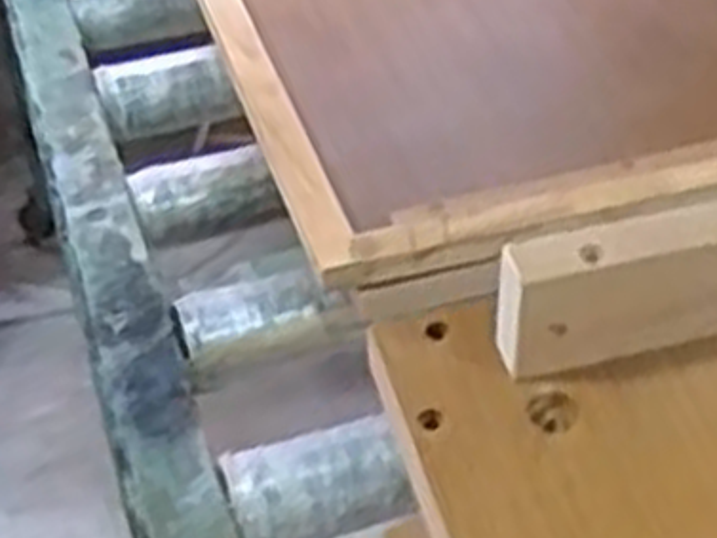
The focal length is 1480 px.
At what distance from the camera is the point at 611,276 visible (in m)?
0.539

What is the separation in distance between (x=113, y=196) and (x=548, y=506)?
0.594 meters

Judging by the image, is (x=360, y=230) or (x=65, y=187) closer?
(x=360, y=230)

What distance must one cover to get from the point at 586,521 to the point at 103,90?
74.0cm

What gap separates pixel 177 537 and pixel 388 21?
554 mm

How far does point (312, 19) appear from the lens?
1227 mm

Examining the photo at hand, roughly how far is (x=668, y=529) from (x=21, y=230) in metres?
1.763

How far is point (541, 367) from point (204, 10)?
2.454 ft

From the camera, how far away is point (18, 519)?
1809 mm

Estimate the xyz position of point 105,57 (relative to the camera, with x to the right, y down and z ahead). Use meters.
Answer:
(-0.205, -0.172, 1.216)

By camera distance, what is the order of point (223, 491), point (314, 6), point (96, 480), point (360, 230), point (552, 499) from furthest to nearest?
point (96, 480) → point (314, 6) → point (360, 230) → point (223, 491) → point (552, 499)

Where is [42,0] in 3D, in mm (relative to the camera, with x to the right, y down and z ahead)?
(-268, -229, 1274)

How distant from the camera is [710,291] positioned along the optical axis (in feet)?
1.840

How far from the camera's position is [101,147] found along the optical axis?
1118mm

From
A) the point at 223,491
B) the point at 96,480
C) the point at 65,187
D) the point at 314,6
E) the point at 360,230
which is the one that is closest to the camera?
the point at 223,491

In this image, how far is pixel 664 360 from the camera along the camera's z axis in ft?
1.875

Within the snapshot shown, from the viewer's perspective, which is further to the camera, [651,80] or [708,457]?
[651,80]

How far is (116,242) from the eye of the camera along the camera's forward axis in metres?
1.008

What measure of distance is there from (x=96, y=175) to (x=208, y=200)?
84 mm

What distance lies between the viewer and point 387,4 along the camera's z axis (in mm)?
1249

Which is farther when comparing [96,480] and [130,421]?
[96,480]

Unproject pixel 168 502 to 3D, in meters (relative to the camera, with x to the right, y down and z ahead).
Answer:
(-0.104, 0.129, 0.844)

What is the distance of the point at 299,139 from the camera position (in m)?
0.996
